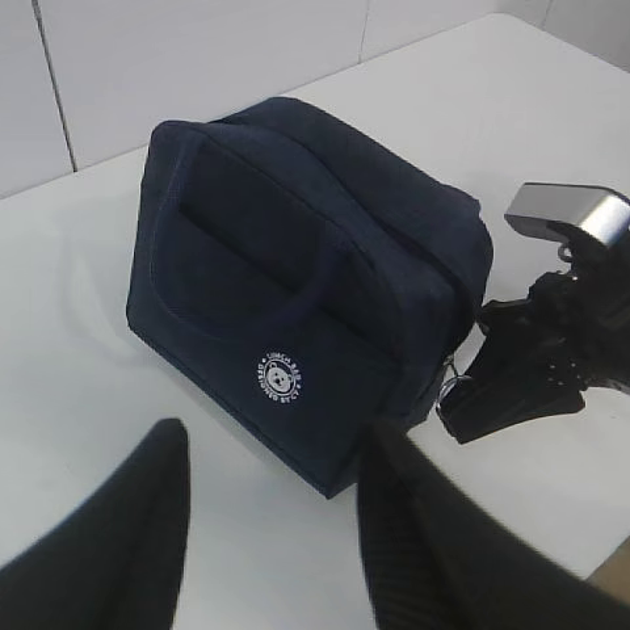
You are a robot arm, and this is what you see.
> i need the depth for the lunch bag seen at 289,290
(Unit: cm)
38.6 centimeters.
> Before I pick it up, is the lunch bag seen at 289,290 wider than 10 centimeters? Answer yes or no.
Yes.
